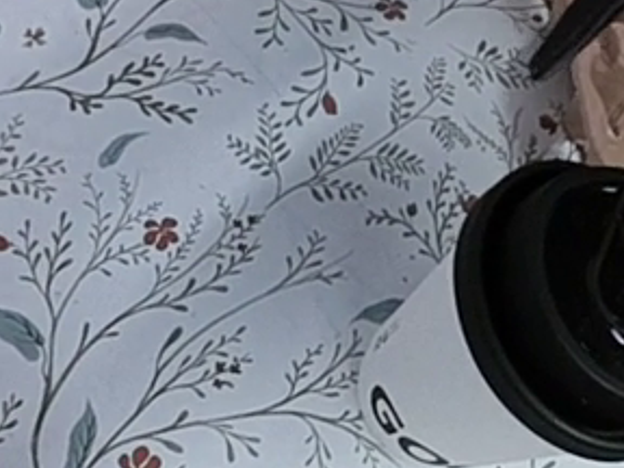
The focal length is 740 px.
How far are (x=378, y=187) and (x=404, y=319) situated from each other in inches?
4.00

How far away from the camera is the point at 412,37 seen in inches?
14.54

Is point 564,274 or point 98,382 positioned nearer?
point 564,274

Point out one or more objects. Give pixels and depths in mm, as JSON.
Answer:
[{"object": "cup", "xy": [456, 373], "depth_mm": 192}]

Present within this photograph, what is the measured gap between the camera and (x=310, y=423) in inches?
10.45

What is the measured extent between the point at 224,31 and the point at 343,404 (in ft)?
0.566

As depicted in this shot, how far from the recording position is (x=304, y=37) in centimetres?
34.2

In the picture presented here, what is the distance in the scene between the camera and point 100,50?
301 mm

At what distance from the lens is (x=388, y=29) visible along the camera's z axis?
0.366 m

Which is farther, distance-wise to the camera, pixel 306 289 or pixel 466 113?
pixel 466 113

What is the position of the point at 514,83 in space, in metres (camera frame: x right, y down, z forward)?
(0.109, -0.082, 0.383)

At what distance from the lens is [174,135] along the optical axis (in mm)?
297

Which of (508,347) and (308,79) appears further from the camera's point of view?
(308,79)

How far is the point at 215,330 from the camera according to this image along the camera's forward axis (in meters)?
0.269

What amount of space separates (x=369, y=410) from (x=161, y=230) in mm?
103

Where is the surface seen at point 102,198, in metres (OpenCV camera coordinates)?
(-0.080, -0.013, 0.274)

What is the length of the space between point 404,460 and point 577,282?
12.4 centimetres

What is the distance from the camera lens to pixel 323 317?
28.6cm
